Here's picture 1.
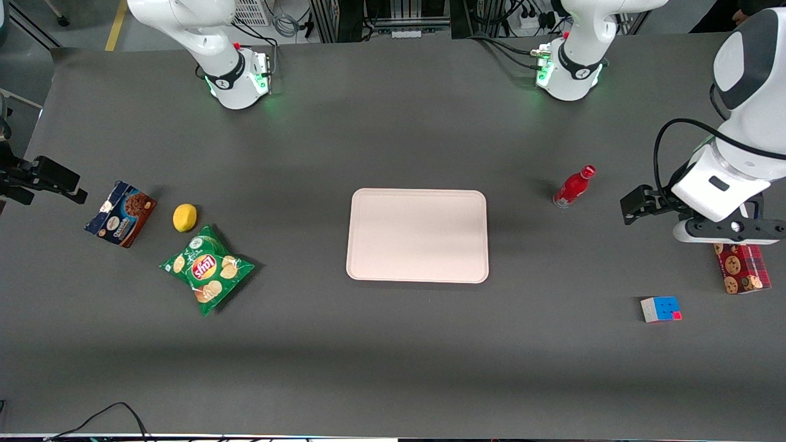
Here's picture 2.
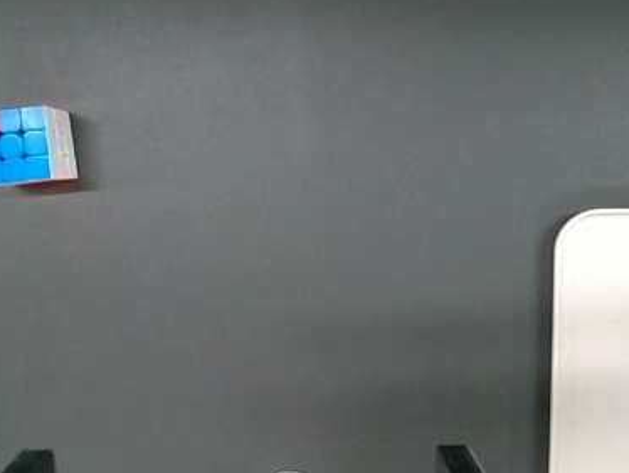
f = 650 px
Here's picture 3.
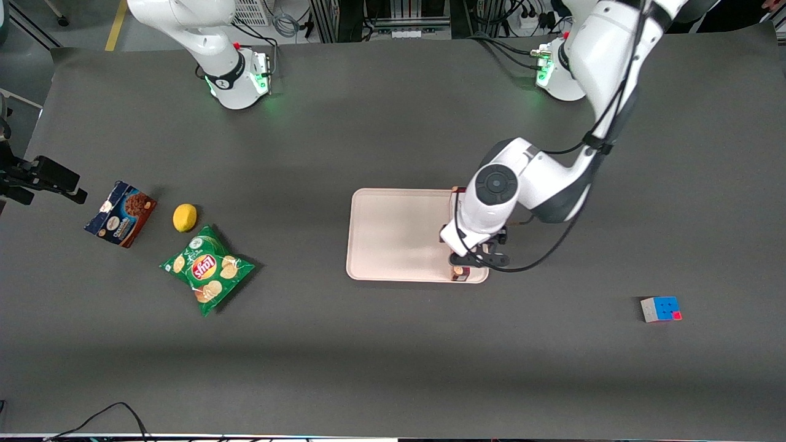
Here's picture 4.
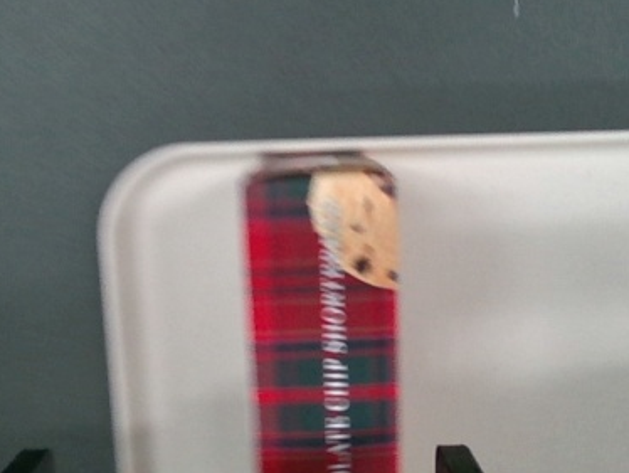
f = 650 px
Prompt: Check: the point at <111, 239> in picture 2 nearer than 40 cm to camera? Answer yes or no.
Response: No.

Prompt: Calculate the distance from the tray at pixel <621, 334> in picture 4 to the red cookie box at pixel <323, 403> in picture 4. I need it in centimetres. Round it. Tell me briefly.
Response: approx 14 cm

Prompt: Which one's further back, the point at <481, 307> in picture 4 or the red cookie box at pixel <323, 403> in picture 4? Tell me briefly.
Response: Looks like the point at <481, 307> in picture 4.

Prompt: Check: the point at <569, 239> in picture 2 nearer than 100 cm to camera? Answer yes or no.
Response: Yes.

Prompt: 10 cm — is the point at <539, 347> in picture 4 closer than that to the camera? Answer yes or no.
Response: No.

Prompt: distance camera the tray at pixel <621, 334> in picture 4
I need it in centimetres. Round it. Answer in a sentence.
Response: The depth is 24 cm.

